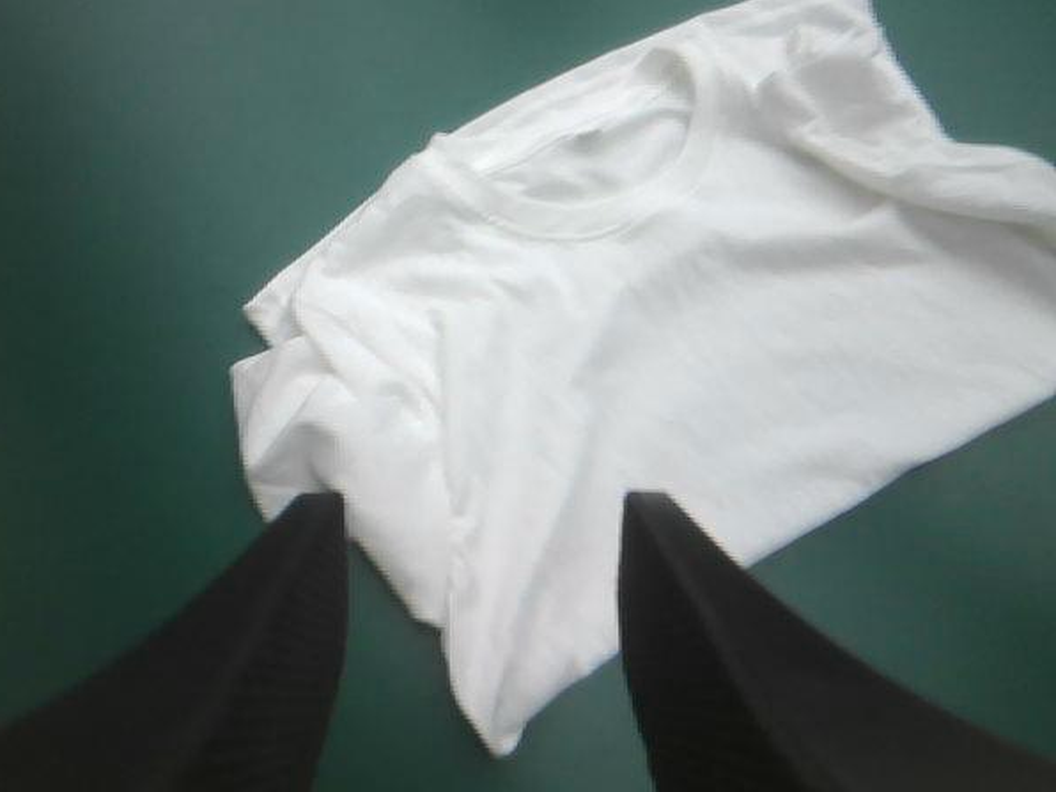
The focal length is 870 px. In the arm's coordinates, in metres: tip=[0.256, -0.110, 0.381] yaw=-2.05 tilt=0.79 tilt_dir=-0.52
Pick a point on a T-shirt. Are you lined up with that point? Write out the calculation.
T-shirt: at (711, 273)
Going straight down, the gripper lands at: (465, 675)
Gap right in the picture ≈ 0.141 m
Gap up in the picture ≈ 0.204 m
Picture right, in the arm's axes = (cos(yaw), sin(yaw)) = (cos(-2.05), sin(-2.05)) = (-0.461, -0.887)
Picture up, in the arm's axes = (-sin(yaw), cos(yaw)) = (0.887, -0.461)
Move = gap right × picture right + gap up × picture up = 0.141 × (-0.461, -0.887) + 0.204 × (0.887, -0.461) = (0.116, -0.219) m
New position = tip + move = (0.256, -0.110) + (0.116, -0.219) = (0.372, -0.329) m
Length of the move = √(0.116² + (-0.219)²) = 0.248 m
Lined up (within 0.02 m)? 0.248 ≥ 0.02, so no
